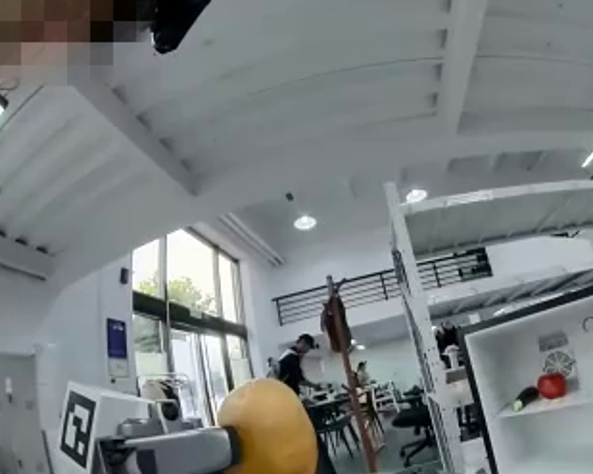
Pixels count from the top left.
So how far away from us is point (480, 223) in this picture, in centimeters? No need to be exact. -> approx. 136 centimeters
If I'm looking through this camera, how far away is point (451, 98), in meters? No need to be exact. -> approx. 1.69 meters
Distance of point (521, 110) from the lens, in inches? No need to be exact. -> approx. 72 inches
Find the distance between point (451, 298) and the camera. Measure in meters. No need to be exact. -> approx. 0.99 meters
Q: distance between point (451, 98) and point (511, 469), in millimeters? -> approx. 2018 millimeters
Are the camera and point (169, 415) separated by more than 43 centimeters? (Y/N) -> N
